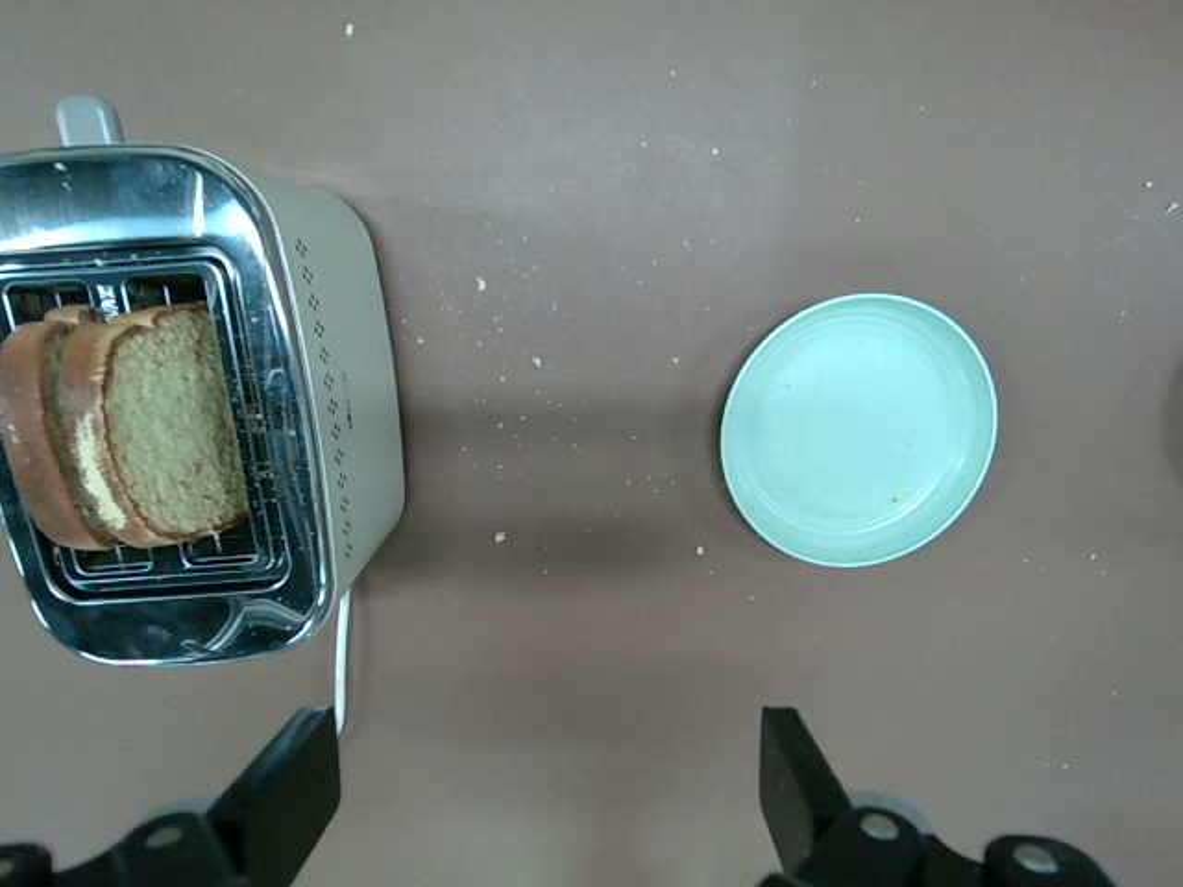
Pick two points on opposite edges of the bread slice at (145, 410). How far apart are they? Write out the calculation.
Actual size ≈ 10.0 cm
Opposite edges: (126, 315), (172, 541)
Size in the image = sqrt((172 - 126)^2 + (541 - 315)^2) = 231 px
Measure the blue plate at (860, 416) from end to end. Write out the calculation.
Actual size ≈ 20.0 cm
Opposite edges: (757, 531), (959, 329)
Size in the image = sqrt((959 - 757)^2 + (531 - 329)^2) = 286 px
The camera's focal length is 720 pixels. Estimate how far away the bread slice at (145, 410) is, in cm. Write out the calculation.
Depth = focal length * actual size / size in the image = 720 * 10.0 / 231 = 31.2 cm
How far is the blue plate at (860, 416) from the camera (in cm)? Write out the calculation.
Depth = focal length * actual size / size in the image = 720 * 20.0 / 286 = 50.3 cm
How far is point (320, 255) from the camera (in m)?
0.373
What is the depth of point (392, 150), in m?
0.473
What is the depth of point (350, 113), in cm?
46.7
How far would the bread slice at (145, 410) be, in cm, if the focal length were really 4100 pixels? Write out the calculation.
Depth = focal length * actual size / size in the image = 4100 * 10.0 / 231 = 177.5 cm
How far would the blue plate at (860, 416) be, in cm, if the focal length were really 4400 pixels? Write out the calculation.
Depth = focal length * actual size / size in the image = 4400 * 20.0 / 286 = 307.7 cm
